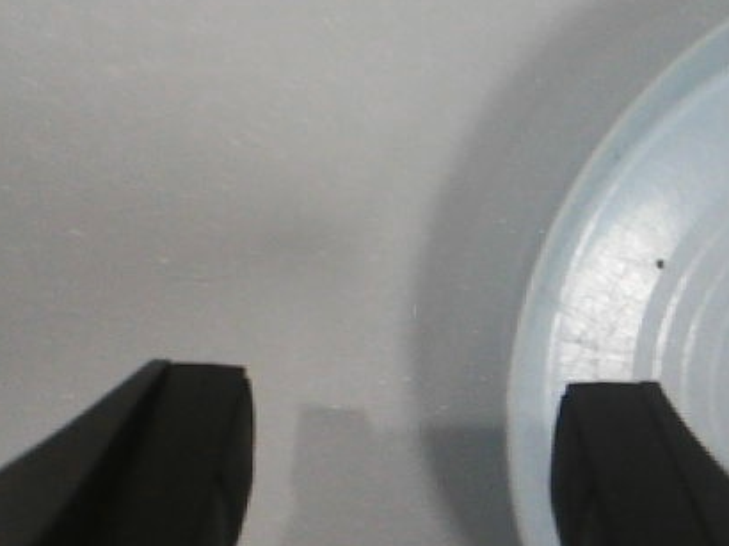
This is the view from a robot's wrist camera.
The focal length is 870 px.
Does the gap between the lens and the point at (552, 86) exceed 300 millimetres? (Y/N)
N

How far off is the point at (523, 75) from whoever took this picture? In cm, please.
The point at (523, 75) sits about 17.6 centimetres away.

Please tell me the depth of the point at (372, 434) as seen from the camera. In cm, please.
The camera is 18.7 centimetres from the point at (372, 434).

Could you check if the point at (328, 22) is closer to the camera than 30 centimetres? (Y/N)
Y

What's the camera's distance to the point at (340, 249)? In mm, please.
Estimated at 178 millimetres.

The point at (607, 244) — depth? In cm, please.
Roughly 18.6 centimetres from the viewpoint.

